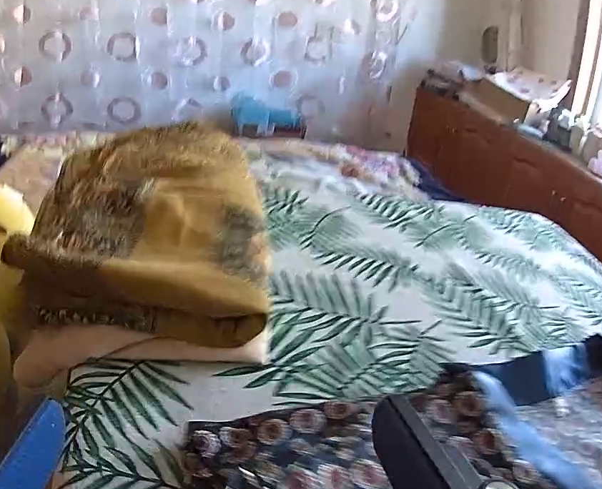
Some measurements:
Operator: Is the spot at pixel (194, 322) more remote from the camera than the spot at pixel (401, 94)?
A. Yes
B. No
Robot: B
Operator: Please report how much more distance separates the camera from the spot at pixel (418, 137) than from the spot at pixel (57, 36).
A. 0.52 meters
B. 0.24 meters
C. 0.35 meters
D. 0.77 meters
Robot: D
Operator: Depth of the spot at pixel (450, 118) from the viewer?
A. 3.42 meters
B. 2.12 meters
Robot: B
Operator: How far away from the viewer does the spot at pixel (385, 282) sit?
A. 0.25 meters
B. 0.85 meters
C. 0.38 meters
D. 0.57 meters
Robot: C
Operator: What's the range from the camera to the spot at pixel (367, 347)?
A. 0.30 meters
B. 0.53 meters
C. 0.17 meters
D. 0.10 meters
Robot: A
